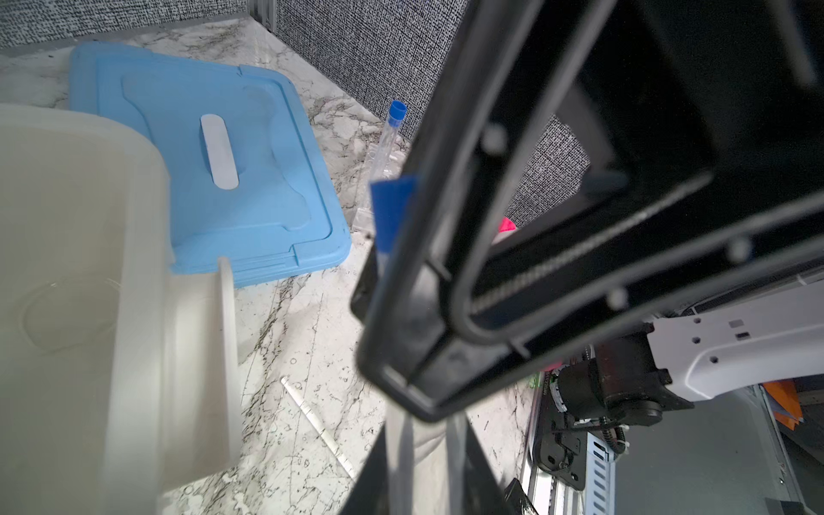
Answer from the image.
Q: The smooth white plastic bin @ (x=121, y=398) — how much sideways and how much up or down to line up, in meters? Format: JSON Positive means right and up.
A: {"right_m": -0.105, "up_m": 0.004}
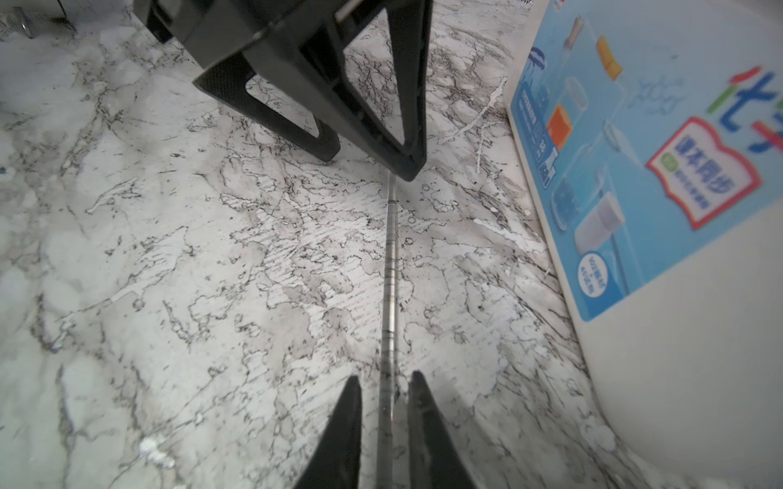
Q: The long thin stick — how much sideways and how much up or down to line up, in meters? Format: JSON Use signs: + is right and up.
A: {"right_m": 0.003, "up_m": -0.032}
